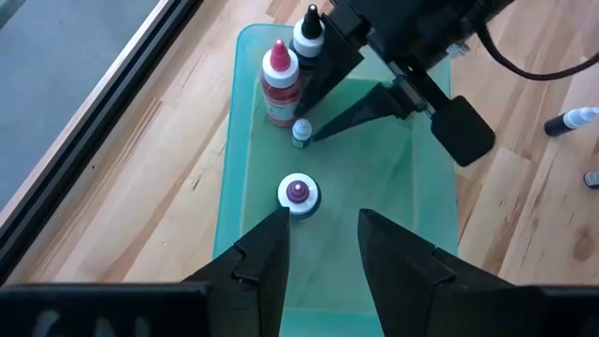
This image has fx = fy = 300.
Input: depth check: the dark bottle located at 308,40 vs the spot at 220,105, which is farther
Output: The spot at 220,105
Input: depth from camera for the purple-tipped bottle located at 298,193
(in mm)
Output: 201 millimetres
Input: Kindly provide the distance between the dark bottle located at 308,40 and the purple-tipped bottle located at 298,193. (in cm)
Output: 11.6 centimetres
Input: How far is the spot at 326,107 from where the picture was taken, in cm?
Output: 32.2 centimetres
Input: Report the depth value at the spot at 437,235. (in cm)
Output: 29.7 centimetres
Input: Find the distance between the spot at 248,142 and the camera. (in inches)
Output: 12.3 inches
